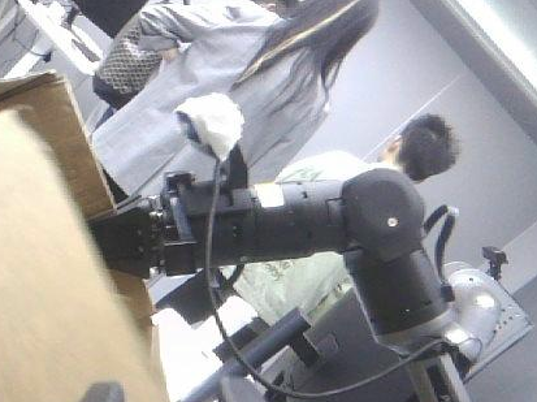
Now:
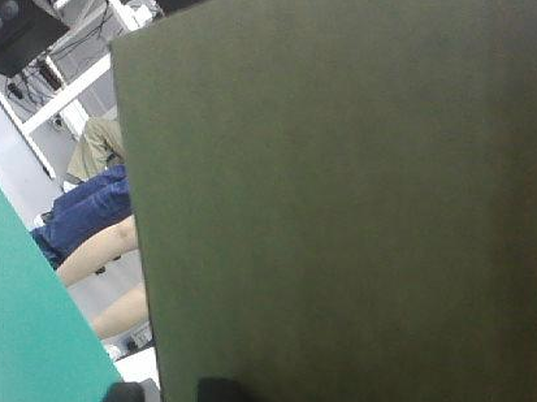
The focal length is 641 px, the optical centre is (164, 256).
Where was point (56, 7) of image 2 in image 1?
out of view
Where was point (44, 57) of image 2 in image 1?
out of view
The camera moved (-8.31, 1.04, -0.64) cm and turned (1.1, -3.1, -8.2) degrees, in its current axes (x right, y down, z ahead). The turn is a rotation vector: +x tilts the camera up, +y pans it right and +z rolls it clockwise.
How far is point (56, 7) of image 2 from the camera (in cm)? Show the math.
In image 1: out of view, so can't triangulate
Estimated depth ≈ 389.9 cm
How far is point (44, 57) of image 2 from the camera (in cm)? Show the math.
In image 1: out of view, so can't triangulate
Estimated depth ≈ 410.1 cm
